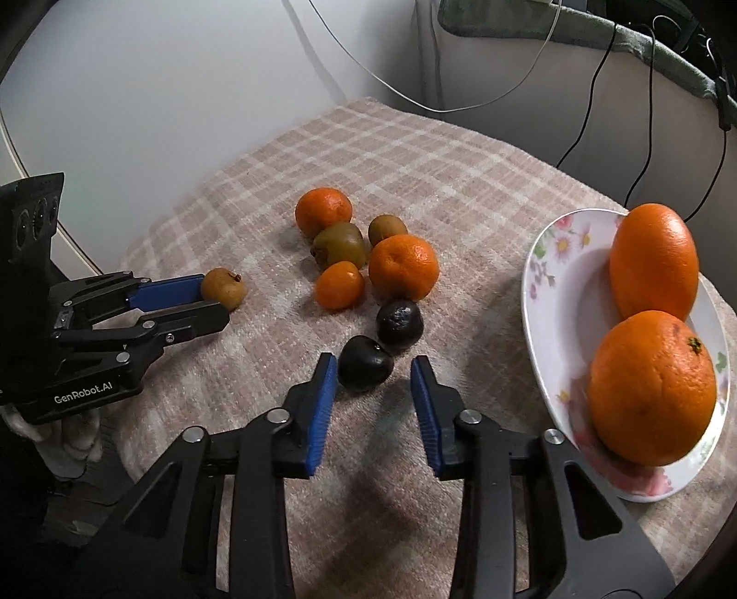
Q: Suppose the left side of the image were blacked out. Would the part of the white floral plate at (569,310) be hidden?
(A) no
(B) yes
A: (A)
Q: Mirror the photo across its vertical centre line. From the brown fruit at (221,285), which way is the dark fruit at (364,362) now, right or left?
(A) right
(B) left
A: (B)
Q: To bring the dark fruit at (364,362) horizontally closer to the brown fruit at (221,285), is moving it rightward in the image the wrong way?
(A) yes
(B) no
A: (A)
